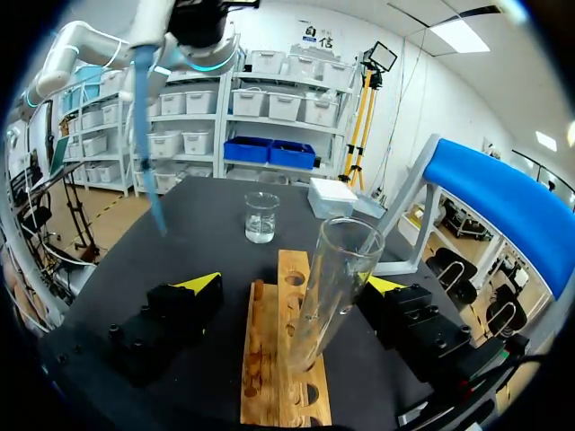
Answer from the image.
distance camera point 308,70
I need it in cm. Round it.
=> 136 cm
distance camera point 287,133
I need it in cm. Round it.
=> 210 cm
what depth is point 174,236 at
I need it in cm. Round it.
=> 33 cm
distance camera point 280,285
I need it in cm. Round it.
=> 18 cm
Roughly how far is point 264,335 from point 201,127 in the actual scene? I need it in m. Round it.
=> 2.27 m
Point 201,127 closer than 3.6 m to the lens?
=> Yes
